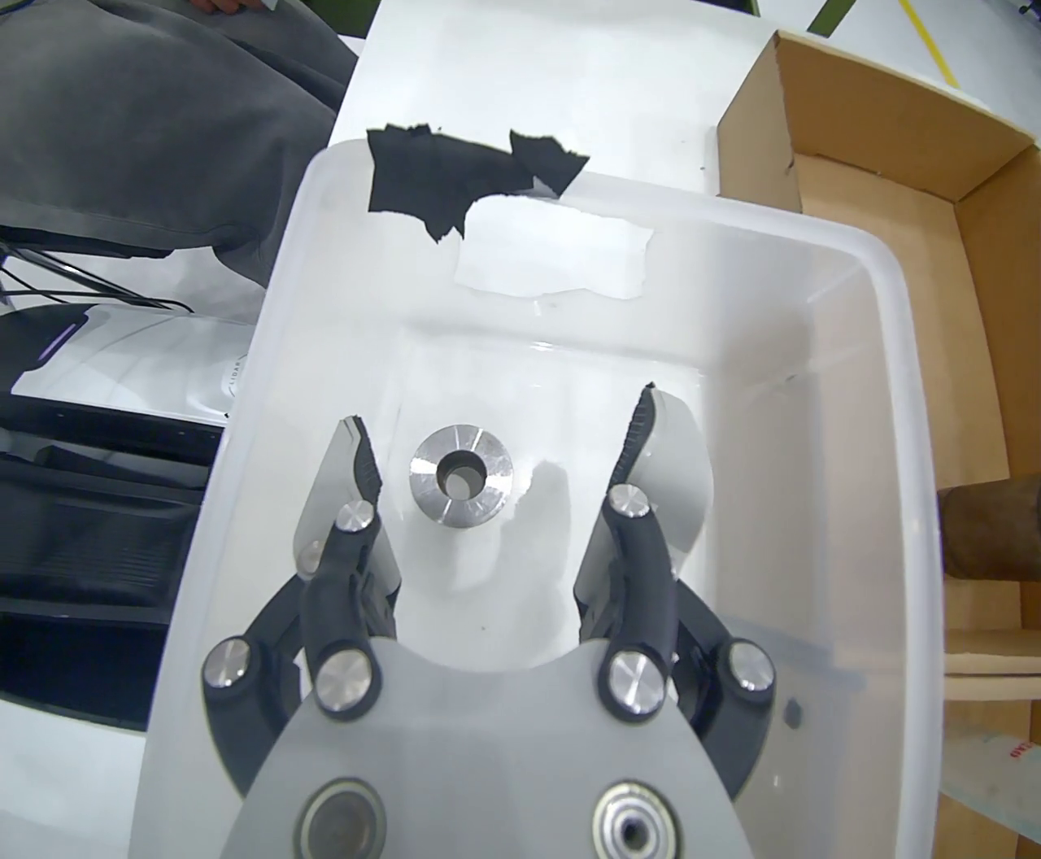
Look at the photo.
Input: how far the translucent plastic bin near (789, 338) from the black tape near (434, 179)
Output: 6 in
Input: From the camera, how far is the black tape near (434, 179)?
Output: 5 in
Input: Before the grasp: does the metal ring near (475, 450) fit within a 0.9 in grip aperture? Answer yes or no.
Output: No
